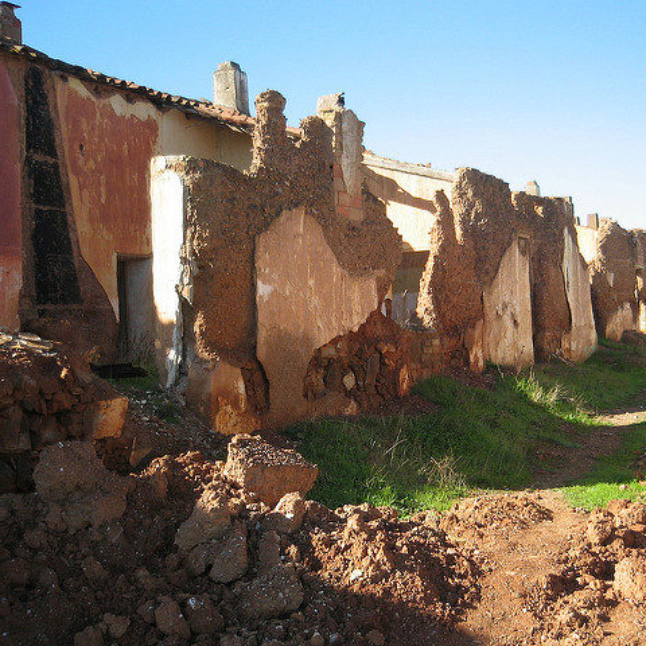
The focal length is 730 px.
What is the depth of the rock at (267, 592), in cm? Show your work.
Endpoints: (240, 596), (304, 596)
Actual size: about 34.6 cm
Size in the image = 304 - 240 = 64 px
Depth = focal length * actual size / size in the image = 730 * 34.6 / 64 = 394.7 cm
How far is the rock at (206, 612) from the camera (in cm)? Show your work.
Endpoints: (203, 596), (203, 635)
Actual size: about 19.7 cm
Size in the image = 635 - 596 = 39 px
Depth = focal length * actual size / size in the image = 730 * 19.7 / 39 = 368.7 cm
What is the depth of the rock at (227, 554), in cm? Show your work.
Endpoints: (243, 524), (215, 582)
Actual size: about 36.6 cm
Size in the image = sqrt((243 - 215)^2 + (582 - 524)^2) = 64 px
Depth = focal length * actual size / size in the image = 730 * 36.6 / 64 = 417.5 cm
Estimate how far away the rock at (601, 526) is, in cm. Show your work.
Endpoints: (601, 511), (601, 546)
Actual size: about 27.6 cm
Size in the image = 546 - 511 = 35 px
Depth = focal length * actual size / size in the image = 730 * 27.6 / 35 = 575.7 cm
